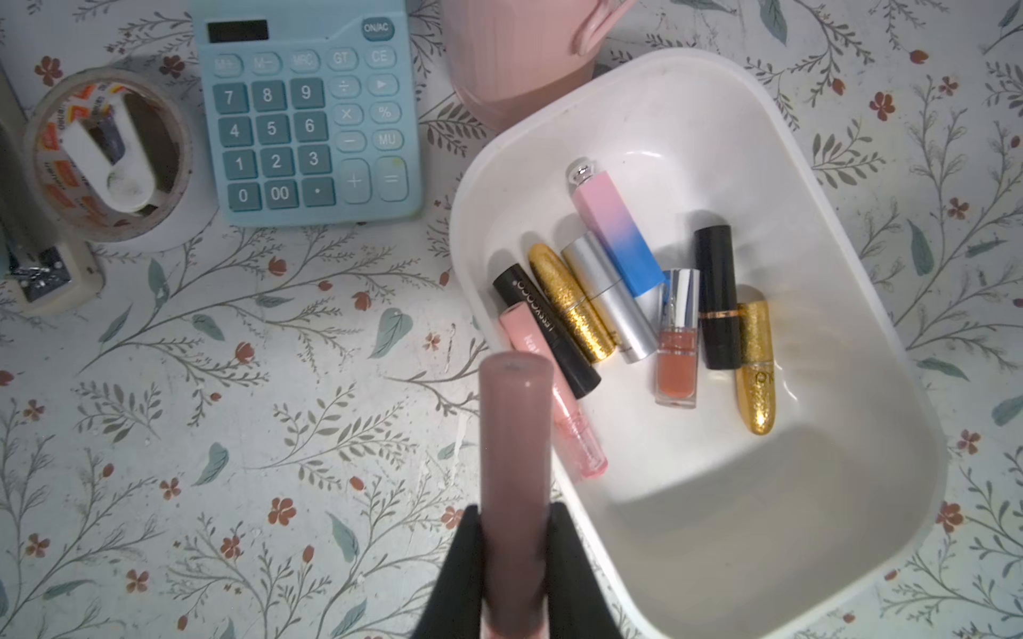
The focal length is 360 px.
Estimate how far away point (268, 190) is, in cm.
20.5
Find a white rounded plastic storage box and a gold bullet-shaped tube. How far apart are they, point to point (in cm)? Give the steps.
White rounded plastic storage box: pixel (737, 529), depth ≈ 20.6 cm
Gold bullet-shaped tube: pixel (559, 285), depth ≈ 20.2 cm
Offset in the image plane ≈ 16.6 cm
Depth offset = 20.6 − 20.2 = 0.4 cm
Straight-line distance = √(offset in the image plane² + depth offset²) = √(16.6² + 0.4²) = 16.6 cm
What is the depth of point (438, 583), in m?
0.062
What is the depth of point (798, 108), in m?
0.230
